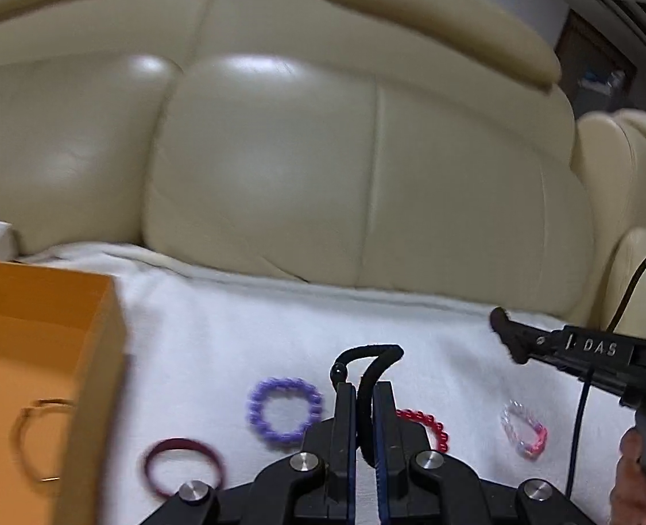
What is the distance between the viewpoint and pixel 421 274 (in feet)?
1.28

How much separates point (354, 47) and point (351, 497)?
537 mm

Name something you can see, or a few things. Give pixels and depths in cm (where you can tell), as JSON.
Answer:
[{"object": "black cord bracelet", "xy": [367, 361]}, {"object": "purple beaded bracelet", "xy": [285, 410]}, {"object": "white cloth", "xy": [221, 332], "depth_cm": 29.2}, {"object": "thin gold bangle", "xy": [36, 438]}, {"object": "maroon bangle", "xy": [181, 468]}, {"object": "red beaded bracelet", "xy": [429, 424]}]

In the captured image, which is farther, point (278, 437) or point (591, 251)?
point (591, 251)

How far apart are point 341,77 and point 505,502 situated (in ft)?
1.42

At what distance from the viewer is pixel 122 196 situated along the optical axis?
354mm

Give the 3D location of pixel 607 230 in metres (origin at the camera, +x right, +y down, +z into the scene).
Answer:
(0.542, -0.080, 0.517)

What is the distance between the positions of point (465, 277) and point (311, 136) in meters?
0.24

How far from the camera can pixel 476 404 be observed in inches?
11.09

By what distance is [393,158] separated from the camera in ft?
1.22

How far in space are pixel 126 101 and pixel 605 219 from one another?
2.657ft

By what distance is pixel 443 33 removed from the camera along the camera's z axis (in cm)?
46.4

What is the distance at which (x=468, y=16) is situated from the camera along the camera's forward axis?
0.44 m

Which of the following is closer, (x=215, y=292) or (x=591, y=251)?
(x=215, y=292)

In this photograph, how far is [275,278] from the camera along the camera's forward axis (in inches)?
14.34

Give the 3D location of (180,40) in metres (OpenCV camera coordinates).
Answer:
(-0.215, -0.330, 0.414)

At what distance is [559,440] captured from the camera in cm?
25.7

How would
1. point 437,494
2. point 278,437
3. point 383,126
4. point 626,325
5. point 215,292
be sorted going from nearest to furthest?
point 437,494, point 278,437, point 215,292, point 383,126, point 626,325
